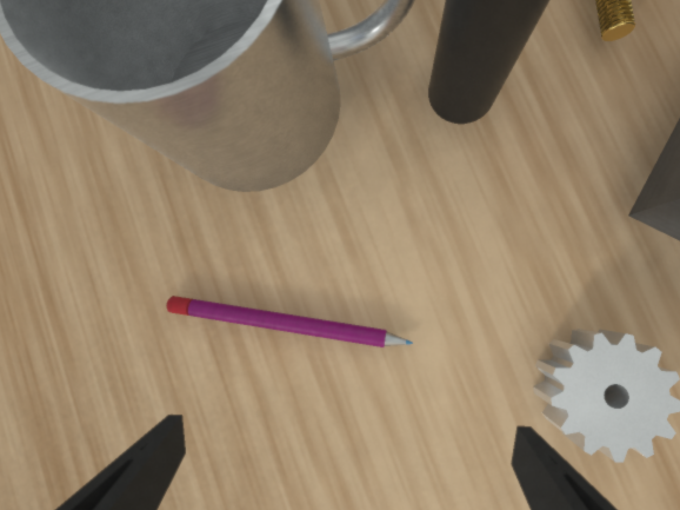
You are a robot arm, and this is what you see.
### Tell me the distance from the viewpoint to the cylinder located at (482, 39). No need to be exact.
It's about 12 centimeters away.

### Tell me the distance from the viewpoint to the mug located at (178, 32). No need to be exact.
It's about 18 centimeters away.

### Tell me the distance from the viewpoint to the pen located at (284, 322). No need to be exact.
It's about 17 centimeters away.

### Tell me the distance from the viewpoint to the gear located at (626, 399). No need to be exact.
It's about 14 centimeters away.

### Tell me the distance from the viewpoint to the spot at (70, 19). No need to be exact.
It's about 13 centimeters away.

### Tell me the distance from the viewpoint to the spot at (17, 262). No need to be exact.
It's about 19 centimeters away.

